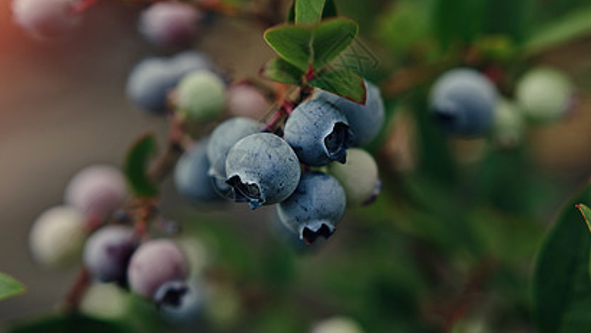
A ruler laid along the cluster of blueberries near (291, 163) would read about 1.3 in.
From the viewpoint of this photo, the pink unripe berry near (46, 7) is 7.6 in away.
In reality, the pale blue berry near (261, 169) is 0.5 in wide.
